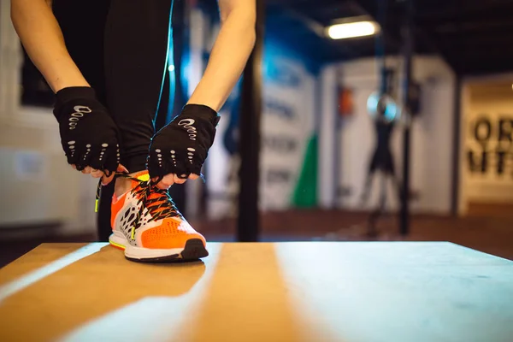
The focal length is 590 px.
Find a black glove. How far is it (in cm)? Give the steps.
Pixel: (86, 130)
Endpoints: (67, 88), (107, 173)
Span in the image = √((107 − 67)² + (173 − 88)²) = 94 px
Real span ≈ 16.9 cm
Distance from the camera = focal length × real span ÷ span in the image = 590 × 16.9 ÷ 94 = 106.1 cm
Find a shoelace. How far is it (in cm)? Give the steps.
Pixel: (147, 200)
Endpoints: (98, 182), (180, 214)
Span in the image = √((180 − 98)² + (214 − 182)²) = 88 px
Real span ≈ 16.4 cm
Distance from the camera = focal length × real span ÷ span in the image = 590 × 16.4 ÷ 88 = 110.0 cm
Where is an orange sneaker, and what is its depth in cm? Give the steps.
Pixel: (152, 226)
Endpoints: (114, 195), (197, 259)
Span in the image = √((197 − 114)² + (259 − 195)²) = 105 px
Real span ≈ 19.2 cm
Distance from the camera = focal length × real span ÷ span in the image = 590 × 19.2 ÷ 105 = 107.9 cm
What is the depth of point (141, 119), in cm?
112.5
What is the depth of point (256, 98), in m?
1.571
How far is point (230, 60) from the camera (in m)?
1.122
